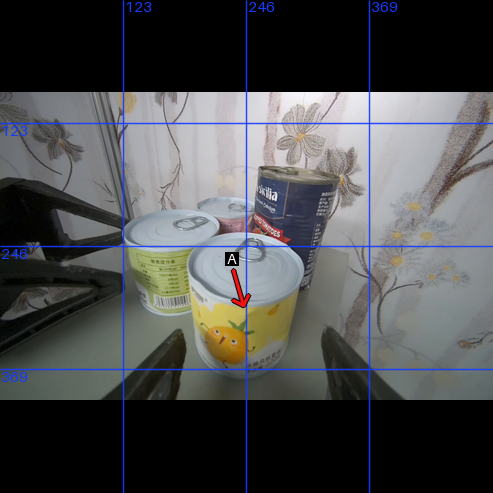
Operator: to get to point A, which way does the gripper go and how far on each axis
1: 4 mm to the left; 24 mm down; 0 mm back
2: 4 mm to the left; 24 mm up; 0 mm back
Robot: 2
